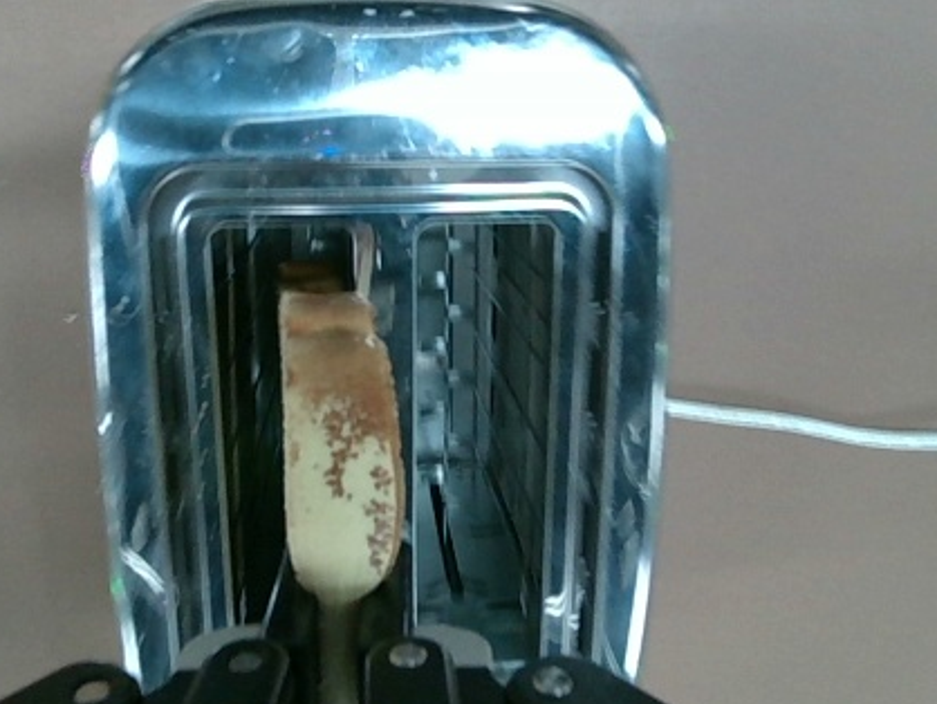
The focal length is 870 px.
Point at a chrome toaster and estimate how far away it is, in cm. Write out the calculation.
Pixel: (467, 135)
Endpoints: (94, 342), (661, 326)
Size in pixels = √((661 − 94)² + (342 − 326)²) = 567 px
Actual size ≈ 14.7 cm
Depth = focal length × actual size / size in pixels = 870 × 14.7 / 567 = 22.6 cm
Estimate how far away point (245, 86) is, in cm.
20.7
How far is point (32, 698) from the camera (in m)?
0.108
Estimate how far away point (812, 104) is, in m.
0.397
